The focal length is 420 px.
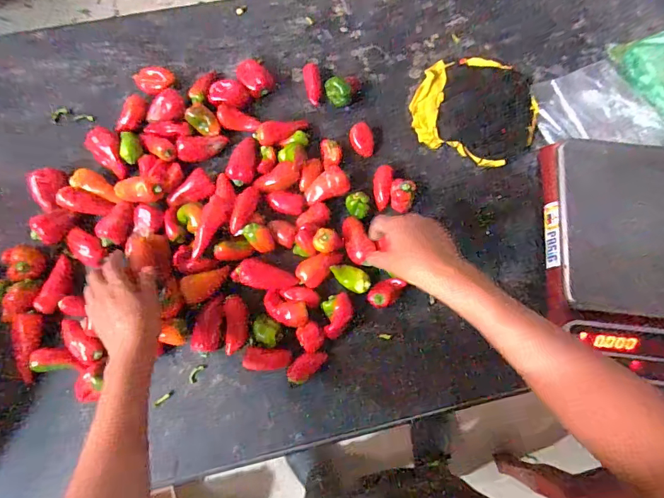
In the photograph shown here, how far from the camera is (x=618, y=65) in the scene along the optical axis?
691 millimetres

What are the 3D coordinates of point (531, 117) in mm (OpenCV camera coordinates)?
(321, -211, 666)

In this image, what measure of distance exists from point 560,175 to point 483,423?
0.864 m

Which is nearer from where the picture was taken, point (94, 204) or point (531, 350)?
point (531, 350)

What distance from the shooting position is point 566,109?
0.677m

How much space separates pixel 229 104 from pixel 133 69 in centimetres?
17.5

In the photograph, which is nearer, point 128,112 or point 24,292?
point 24,292

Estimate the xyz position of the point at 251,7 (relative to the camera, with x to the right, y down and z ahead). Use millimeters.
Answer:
(-136, -411, 704)

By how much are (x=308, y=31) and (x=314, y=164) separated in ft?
0.821

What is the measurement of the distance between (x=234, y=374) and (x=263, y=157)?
0.313 metres

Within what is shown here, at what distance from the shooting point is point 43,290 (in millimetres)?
564

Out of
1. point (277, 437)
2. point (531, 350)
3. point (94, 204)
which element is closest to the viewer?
point (531, 350)

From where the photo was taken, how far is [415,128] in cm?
66.8

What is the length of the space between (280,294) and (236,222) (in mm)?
118

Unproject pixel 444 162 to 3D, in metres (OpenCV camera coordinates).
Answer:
(0.179, -0.137, 0.659)

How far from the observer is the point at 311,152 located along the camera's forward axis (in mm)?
635

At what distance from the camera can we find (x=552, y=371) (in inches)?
14.29

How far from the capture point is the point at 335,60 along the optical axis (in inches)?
27.06

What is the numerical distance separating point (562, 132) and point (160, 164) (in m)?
0.624

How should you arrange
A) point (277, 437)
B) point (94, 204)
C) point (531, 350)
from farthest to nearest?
point (94, 204)
point (277, 437)
point (531, 350)

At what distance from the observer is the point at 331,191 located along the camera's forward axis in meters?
0.609

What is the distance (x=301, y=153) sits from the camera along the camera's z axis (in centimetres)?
63.1

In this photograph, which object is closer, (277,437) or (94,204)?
(277,437)
